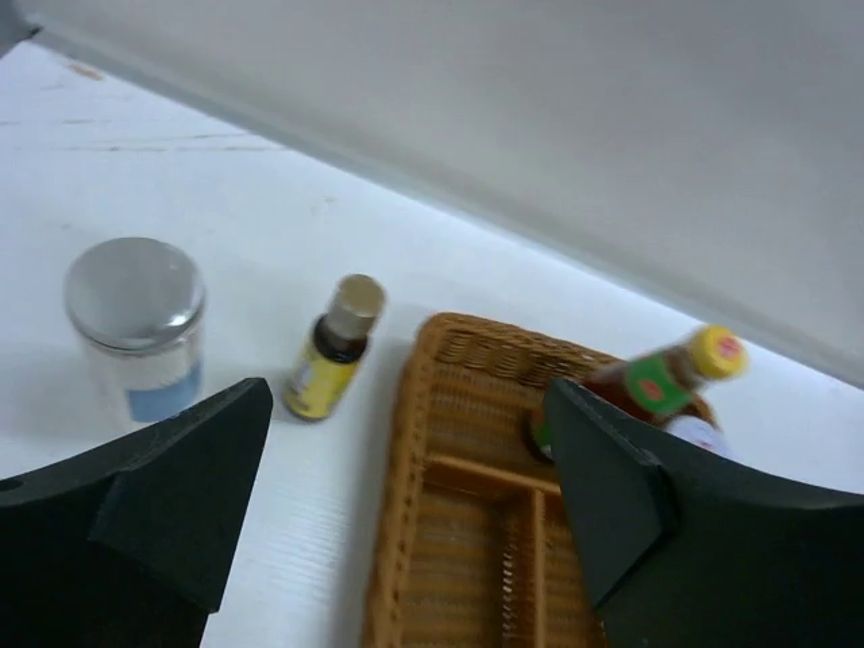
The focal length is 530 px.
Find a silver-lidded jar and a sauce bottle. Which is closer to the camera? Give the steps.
Silver-lidded jar: pixel (132, 290), depth: about 24.3 cm
Sauce bottle: pixel (338, 343), depth: about 30.8 cm
Compare the depths: 24.3 < 30.8
Closer to the camera: silver-lidded jar
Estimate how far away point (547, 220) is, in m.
0.59
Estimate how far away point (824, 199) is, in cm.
50.5
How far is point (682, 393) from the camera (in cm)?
32.7
